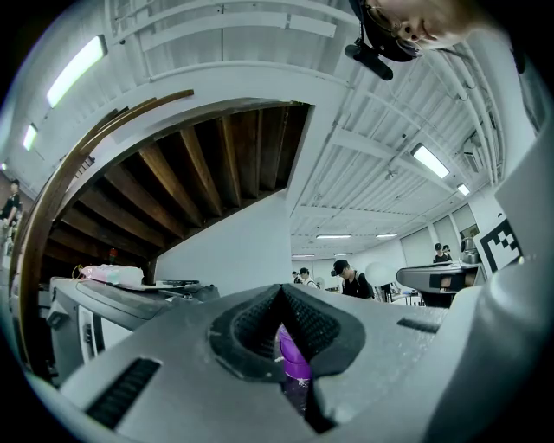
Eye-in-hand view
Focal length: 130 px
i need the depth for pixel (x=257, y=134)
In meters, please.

0.971 meters

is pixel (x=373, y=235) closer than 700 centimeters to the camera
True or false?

True

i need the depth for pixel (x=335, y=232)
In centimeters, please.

412.7 centimeters

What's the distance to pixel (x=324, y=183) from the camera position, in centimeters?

214.0 centimeters

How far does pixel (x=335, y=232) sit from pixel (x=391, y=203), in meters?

1.915 meters

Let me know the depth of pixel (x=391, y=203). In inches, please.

108.0 inches

